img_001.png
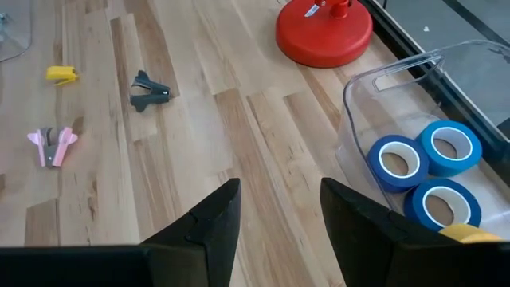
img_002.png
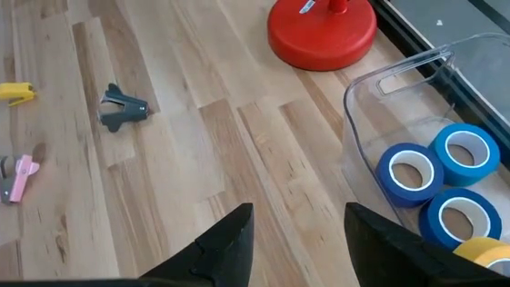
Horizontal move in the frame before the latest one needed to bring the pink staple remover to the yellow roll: right.
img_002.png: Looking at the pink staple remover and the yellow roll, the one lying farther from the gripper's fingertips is the pink staple remover.
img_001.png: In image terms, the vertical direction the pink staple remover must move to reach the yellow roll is down.
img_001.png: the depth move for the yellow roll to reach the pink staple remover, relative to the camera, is farther
